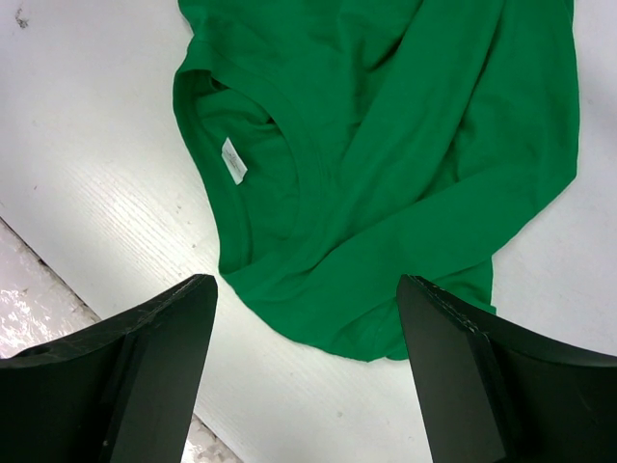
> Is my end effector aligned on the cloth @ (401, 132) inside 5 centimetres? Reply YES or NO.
NO
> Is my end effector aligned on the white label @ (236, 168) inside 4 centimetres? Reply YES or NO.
NO
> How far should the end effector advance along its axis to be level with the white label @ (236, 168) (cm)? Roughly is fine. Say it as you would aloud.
Sixteen centimetres
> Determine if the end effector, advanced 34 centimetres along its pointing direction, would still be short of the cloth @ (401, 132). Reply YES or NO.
NO
